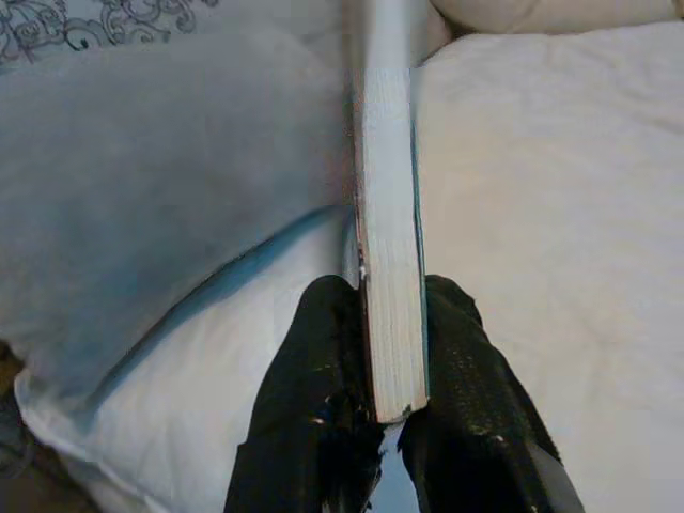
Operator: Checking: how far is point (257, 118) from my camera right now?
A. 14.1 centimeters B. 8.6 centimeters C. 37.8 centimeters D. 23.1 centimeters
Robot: C
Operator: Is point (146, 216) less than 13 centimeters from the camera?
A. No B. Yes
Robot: A
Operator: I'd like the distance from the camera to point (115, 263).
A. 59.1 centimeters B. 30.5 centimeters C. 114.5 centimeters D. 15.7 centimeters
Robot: B
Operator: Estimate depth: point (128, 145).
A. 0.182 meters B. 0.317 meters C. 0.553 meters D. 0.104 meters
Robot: B
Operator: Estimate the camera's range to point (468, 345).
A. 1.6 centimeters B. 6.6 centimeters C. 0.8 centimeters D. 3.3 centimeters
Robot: B
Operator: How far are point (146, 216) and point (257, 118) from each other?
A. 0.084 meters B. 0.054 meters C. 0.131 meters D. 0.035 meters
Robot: C
